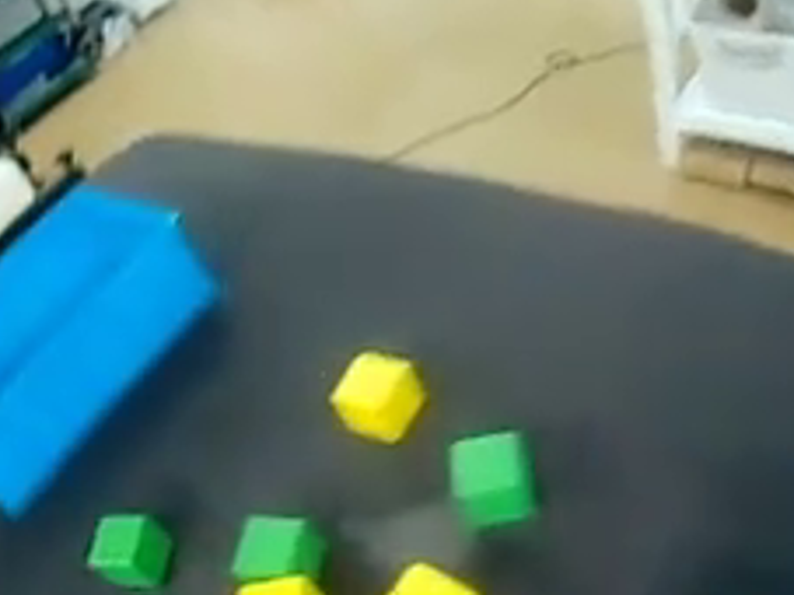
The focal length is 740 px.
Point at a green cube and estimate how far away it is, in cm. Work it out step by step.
Position in the image: (494, 491)
Edge pixels: (483, 436), (500, 521)
Size in pixels = √((500 − 483)² + (521 − 436)²) = 87 px
Real size ≈ 4.0 cm
Depth = focal length × real size / size in pixels = 740 × 4.0 / 87 = 34.0 cm
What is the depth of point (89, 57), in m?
3.51
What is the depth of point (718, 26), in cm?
126.4
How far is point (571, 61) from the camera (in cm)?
203.0
